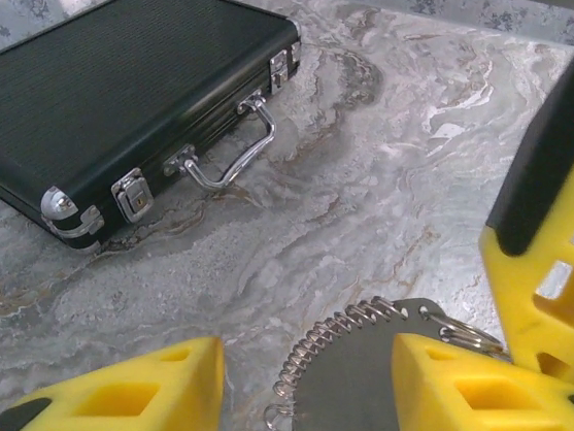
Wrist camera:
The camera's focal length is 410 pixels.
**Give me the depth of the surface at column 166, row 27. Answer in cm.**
39.4 centimeters.

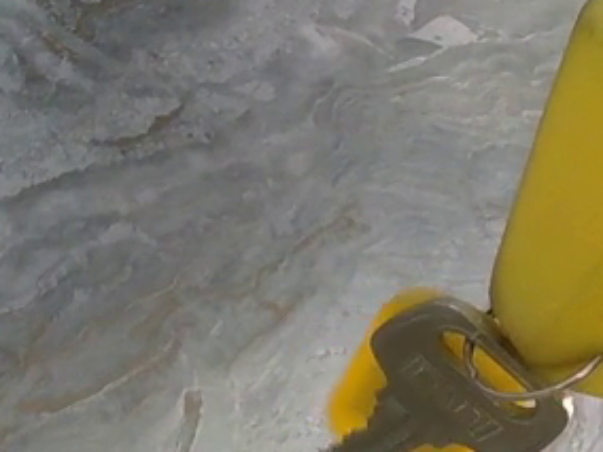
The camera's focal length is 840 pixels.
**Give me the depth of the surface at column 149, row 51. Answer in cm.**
35.5 centimeters.

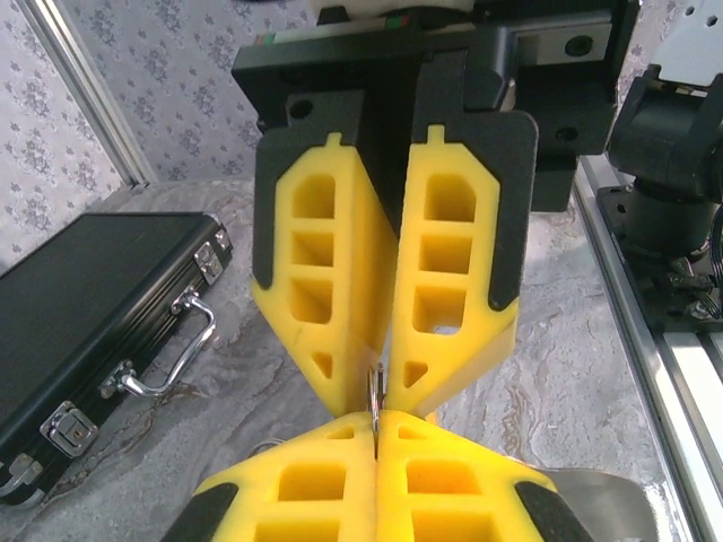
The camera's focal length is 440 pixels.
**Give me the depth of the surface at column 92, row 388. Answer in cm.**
34.3 centimeters.

